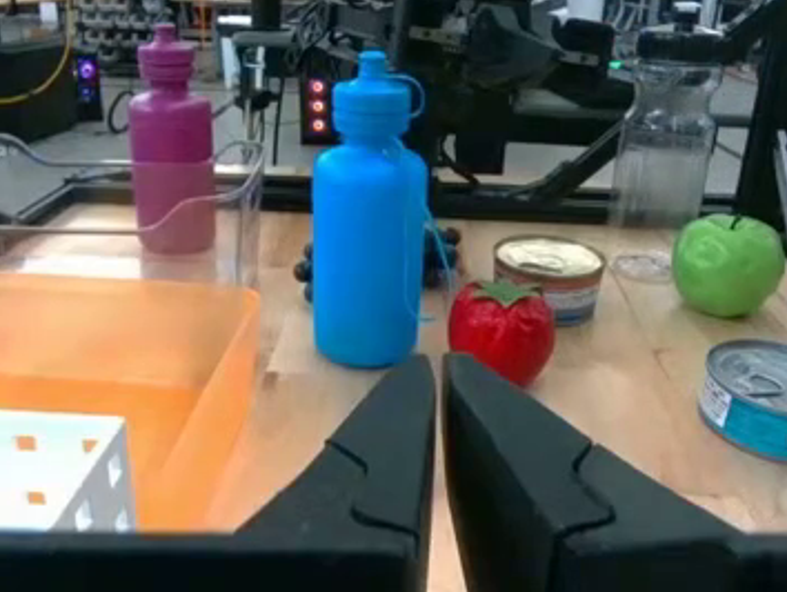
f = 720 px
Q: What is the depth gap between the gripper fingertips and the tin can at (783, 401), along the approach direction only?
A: Around 24.6 centimetres
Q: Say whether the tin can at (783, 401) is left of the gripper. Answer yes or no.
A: No
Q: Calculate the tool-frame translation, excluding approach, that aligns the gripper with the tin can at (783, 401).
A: Right by 21.5 centimetres / down by 15.5 centimetres
